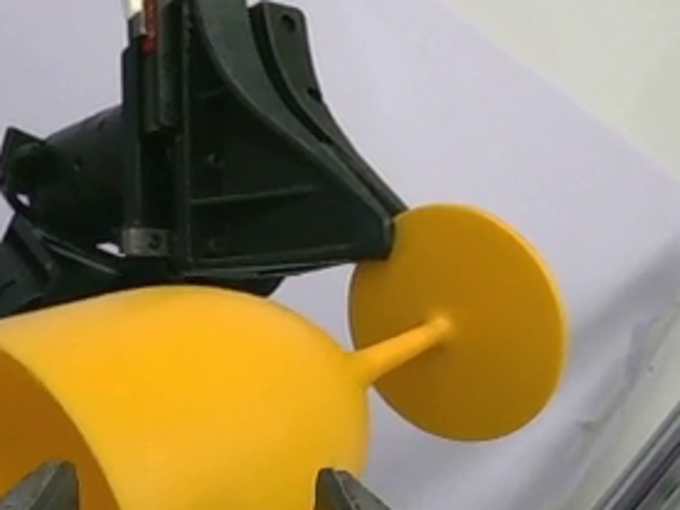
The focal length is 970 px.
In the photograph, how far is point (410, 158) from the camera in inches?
36.92

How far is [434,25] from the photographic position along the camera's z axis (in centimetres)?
93.9

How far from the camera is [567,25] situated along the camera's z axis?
0.96 m

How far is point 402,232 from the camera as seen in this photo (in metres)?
0.30

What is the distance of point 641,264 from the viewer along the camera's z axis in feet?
3.16

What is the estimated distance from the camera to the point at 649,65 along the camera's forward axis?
97.2 centimetres

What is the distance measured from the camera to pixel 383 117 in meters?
0.94

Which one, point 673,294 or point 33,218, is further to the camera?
point 673,294

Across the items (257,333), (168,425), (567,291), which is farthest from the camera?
(567,291)

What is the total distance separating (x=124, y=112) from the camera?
35.1 cm

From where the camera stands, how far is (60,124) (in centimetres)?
87.9

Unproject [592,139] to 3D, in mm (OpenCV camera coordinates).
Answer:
(232, -106, 959)

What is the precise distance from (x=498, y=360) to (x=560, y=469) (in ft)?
2.32

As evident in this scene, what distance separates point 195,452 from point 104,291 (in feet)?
0.89

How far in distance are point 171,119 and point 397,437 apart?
64.1cm

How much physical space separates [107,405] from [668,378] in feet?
2.92

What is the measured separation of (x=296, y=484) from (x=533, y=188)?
2.604 feet

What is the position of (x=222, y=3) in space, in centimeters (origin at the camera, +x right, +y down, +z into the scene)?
(-4.2, -8.8, 34.9)

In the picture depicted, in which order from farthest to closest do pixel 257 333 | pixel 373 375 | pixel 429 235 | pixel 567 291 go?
pixel 567 291 > pixel 429 235 > pixel 373 375 > pixel 257 333

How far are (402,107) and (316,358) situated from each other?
0.75 m

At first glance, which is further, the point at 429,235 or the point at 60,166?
the point at 60,166

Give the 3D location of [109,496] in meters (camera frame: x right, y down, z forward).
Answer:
(-0.037, 0.039, 0.151)
